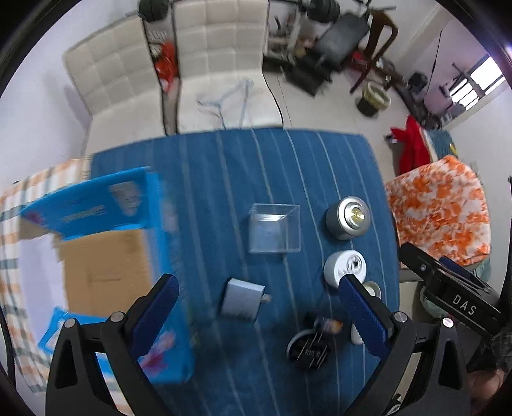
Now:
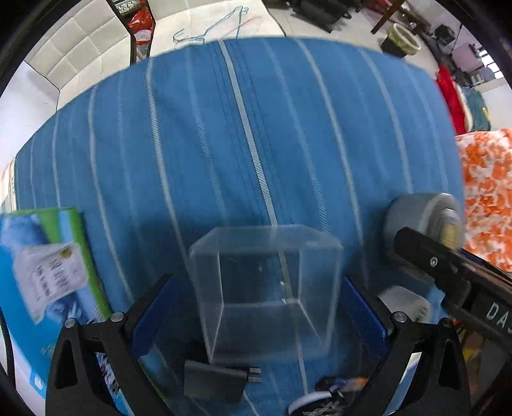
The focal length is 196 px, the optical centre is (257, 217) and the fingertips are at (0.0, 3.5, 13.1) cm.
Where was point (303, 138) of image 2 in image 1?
[286, 179]
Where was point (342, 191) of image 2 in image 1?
[304, 203]
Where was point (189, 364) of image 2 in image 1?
[232, 281]
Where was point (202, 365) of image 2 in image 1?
[240, 282]
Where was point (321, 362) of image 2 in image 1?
[304, 295]
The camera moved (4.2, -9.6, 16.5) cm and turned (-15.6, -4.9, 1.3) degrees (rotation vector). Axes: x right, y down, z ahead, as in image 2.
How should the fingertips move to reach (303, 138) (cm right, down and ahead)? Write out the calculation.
Same point in image 1: (286, 179)
Lens distortion: too large to triangulate
Estimated depth: about 12.5 cm
Right of the camera: about 3.2 cm
Down from the camera: about -5.5 cm
From the fingertips = (right, down, depth) - fingertips = (3.2, -5.5, 12.5) - (0.0, 3.5, 13.1) = (3.2, -9.0, -0.6) cm
Is that point where the fingertips would close? no
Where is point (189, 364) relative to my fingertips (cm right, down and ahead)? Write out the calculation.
Same point in image 1: (232, 281)
Lens distortion: too large to triangulate
Estimated depth: about 11.3 cm
Right of the camera: about -5.2 cm
Down from the camera: about 11.3 cm
From the fingertips = (right, down, depth) - fingertips = (-5.2, 11.3, 11.3) - (0.0, 3.5, 13.1) = (-5.2, 7.8, -1.8) cm
Is that point where the fingertips would close? no
